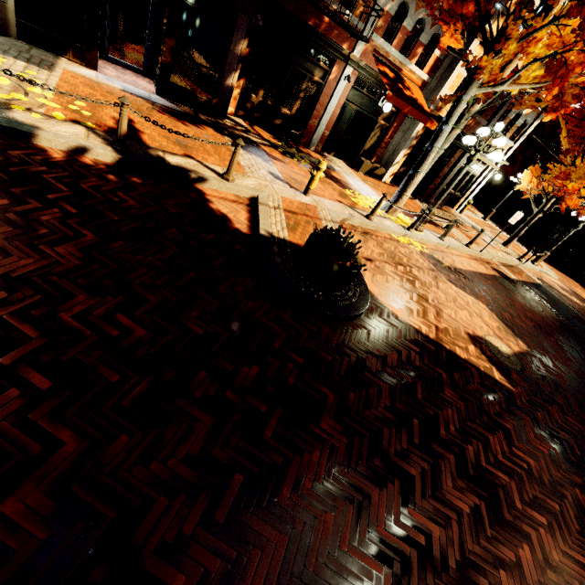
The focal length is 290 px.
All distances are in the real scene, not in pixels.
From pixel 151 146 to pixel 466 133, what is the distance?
48.5ft

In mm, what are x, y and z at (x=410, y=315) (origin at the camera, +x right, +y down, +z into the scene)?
(2376, 468, 5871)

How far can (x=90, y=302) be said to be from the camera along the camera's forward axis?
299 centimetres

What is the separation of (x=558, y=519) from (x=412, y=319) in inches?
129

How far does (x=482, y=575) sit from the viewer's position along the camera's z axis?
9.05 ft

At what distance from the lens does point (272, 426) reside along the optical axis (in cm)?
290

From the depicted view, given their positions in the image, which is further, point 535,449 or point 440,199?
point 440,199

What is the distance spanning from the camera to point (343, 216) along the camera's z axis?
7945mm

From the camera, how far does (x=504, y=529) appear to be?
3227 millimetres

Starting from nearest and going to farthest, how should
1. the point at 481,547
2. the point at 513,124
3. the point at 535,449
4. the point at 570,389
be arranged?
1. the point at 481,547
2. the point at 535,449
3. the point at 570,389
4. the point at 513,124

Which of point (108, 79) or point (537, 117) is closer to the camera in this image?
point (108, 79)

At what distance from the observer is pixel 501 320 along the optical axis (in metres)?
8.02

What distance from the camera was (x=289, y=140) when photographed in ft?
38.4

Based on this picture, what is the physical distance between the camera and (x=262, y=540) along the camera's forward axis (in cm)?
221

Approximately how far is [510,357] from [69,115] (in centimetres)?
1014

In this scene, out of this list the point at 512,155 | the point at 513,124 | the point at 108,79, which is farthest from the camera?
the point at 512,155

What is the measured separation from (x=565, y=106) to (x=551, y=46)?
5.52 ft

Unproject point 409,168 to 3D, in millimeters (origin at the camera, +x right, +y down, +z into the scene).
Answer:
(5911, -6282, 14836)

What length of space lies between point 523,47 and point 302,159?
6.32 m

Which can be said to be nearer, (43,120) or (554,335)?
(43,120)

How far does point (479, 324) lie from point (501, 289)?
432cm

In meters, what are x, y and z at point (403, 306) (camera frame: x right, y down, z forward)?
(2.29, 0.29, 6.02)

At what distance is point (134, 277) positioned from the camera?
347 centimetres
